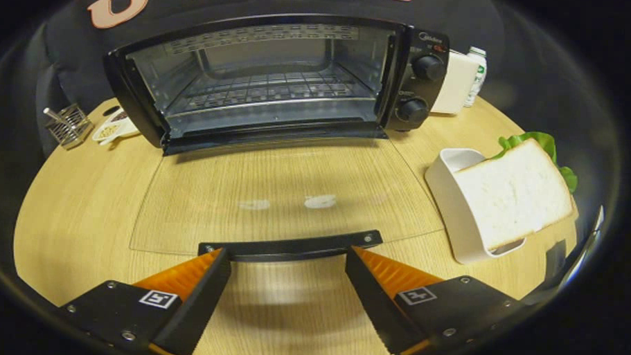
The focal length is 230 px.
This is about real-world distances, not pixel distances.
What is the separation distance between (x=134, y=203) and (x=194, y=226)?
0.331 feet

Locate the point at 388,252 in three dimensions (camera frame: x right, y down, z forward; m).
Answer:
(0.073, 0.083, 0.204)

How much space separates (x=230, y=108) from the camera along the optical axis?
0.269 m

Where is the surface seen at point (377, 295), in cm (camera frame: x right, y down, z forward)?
(3.4, 6.8, 9.8)

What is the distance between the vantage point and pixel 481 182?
211 millimetres

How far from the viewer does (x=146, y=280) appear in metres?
0.085

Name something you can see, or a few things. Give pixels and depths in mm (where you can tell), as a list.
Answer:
- small bottle (480, 75)
- round table (73, 209)
- small wire basket (68, 124)
- black toaster oven (281, 77)
- little white dish (114, 127): 333 mm

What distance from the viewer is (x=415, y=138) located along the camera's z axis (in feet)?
1.040

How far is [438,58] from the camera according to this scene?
17.9 cm

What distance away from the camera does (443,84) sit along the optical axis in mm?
305

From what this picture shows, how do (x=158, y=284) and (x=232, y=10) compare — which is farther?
(x=232, y=10)

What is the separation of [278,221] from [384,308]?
15.0cm

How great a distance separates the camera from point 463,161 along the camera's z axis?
0.240 metres

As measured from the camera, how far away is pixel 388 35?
0.175 m

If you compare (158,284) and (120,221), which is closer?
(158,284)

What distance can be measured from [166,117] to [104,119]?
0.436 meters

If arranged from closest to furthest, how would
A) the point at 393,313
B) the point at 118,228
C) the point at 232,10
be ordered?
the point at 393,313, the point at 232,10, the point at 118,228

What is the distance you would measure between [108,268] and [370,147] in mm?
372
